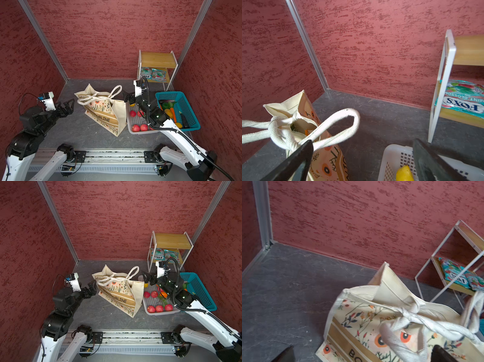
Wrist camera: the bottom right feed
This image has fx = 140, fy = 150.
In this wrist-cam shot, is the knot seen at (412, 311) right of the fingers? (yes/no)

Yes

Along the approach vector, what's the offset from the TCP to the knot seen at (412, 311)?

12.7 cm forward.

